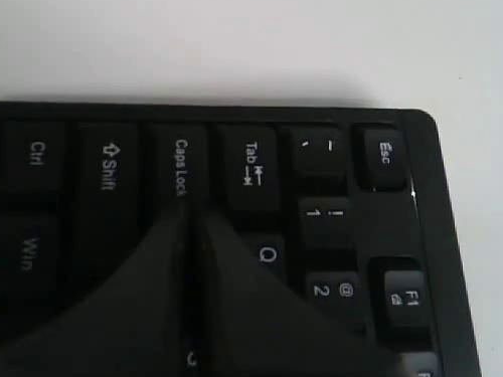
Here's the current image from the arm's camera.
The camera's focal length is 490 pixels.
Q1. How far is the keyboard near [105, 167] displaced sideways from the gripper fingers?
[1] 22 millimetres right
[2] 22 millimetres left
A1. 2

